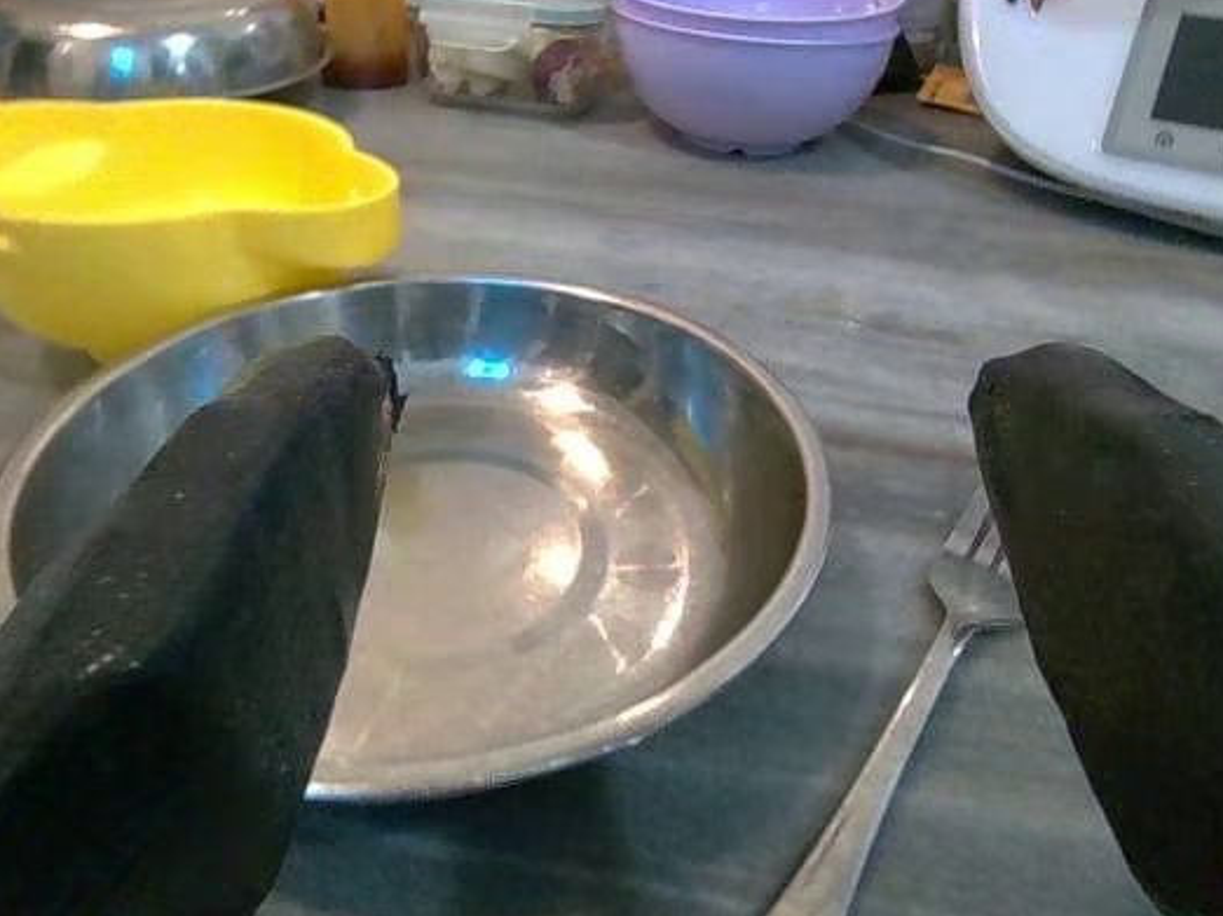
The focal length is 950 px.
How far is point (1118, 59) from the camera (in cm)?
41.2
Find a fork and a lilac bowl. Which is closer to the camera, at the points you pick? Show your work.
Fork: at (971, 575), depth ≈ 21.4 cm
Lilac bowl: at (746, 94), depth ≈ 43.6 cm
Depths: 21.4 < 43.6
Closer: fork
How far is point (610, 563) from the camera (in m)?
0.208
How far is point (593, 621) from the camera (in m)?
0.194
